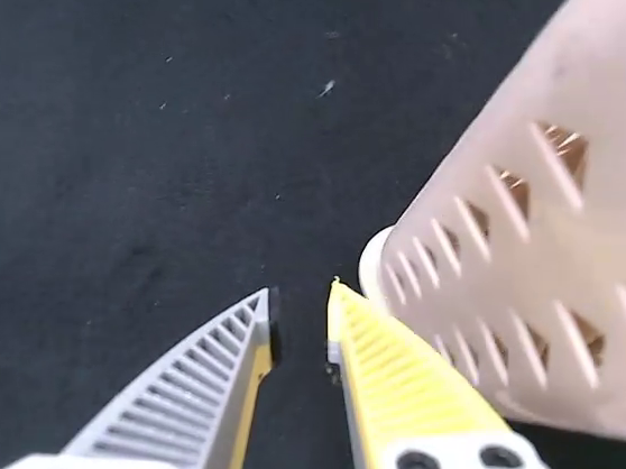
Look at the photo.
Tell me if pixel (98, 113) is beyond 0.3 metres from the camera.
Nope.
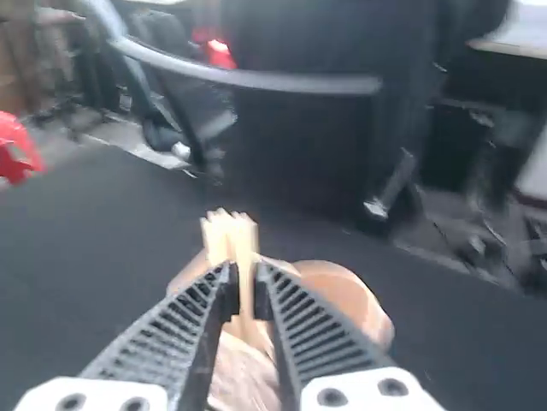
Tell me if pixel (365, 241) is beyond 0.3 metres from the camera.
Yep.
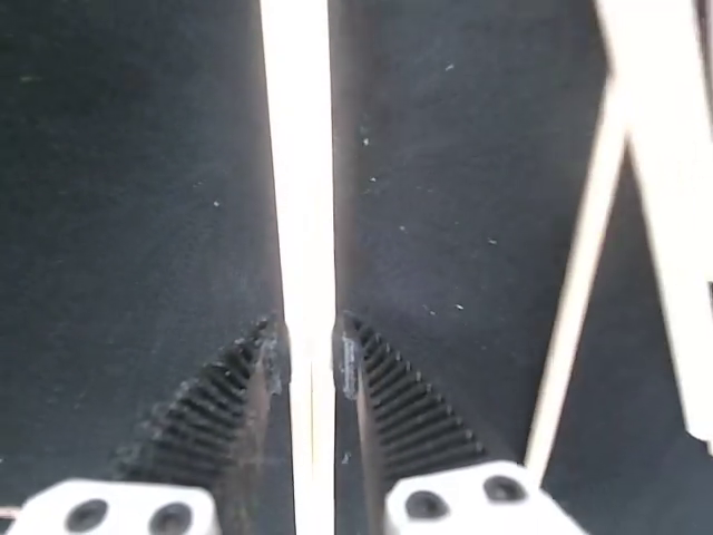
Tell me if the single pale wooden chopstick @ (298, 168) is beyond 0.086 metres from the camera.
Yep.
